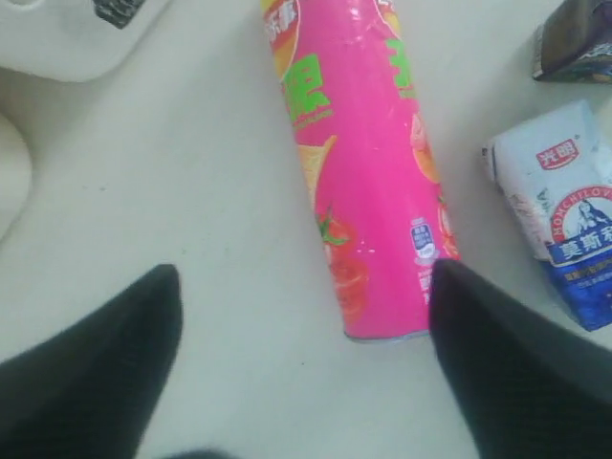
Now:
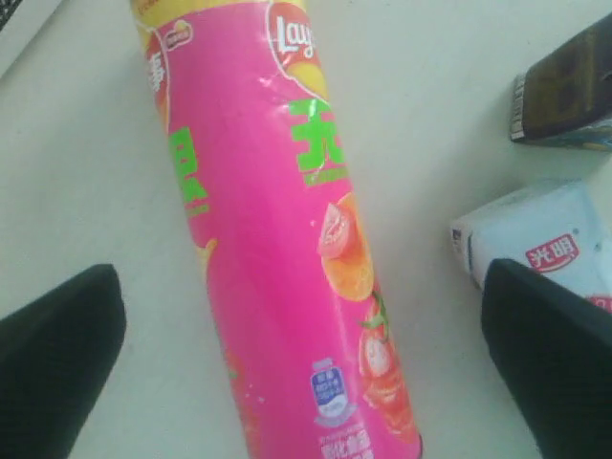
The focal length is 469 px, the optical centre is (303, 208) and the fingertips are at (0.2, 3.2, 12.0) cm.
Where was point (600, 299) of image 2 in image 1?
[595, 188]
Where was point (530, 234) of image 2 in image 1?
[540, 140]
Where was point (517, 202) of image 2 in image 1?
[532, 119]
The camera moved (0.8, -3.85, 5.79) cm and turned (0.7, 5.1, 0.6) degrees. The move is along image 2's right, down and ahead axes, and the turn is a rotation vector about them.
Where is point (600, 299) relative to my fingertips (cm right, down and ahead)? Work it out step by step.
In image 1: (595, 188)
Lens distortion: small
With the camera's turn undone = (595, 188) rotated by (-0.7, -5.1, -0.6) degrees = (540, 192)
Parallax in y = 192 - 299 = -107 px
Pixels from centre = 192 - 208 = -16 px
Depth = (focal length · move down - pixels from centre · move ahead) / parallax = (469 · (-3.85) - (-16) · 5.79) / (-107) = (-1805.65 - (-92.64)) / (-107) = -1713.01 / (-107) = 16.0 cm
Right of the camera ≈ 9.9 cm
Down from the camera ≈ 3.1 cm
Offset = (right, down, depth) - fingertips = (9.9, 3.1, 16.0) - (0.2, 3.2, 12.0) = (9.7, -0.1, 4.0) cm
Between the fingers? no
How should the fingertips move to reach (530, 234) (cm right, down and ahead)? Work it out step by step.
In image 1: (540, 140)
Lens distortion: small
With the camera's turn undone = (540, 140) rotated by (-0.7, -5.1, -0.6) degrees = (489, 146)
Parallax in y = 146 - 234 = -88 px
Pixels from centre = 146 - 208 = -62 px
Depth = (focal length · move down - pixels from centre · move ahead) / parallax = (469 · (-3.85) - (-62) · 5.79) / (-88) = (-1805.65 - (-358.98)) / (-88) = -1446.67 / (-88) = 16.4 cm
Right of the camera = (x - centre x) · depth / focal length = (530 - 303) · 16.4 / 469 = 7.9 cm
Down from the camera = (y - centre y) · depth / focal length = (234 - 208) · 16.4 / 469 = 0.9 cm
Offset = (right, down, depth) - fingertips = (7.9, 0.9, 16.4) - (0.2, 3.2, 12.0) = (7.7, -2.3, 4.4) cm
Between the fingers? no
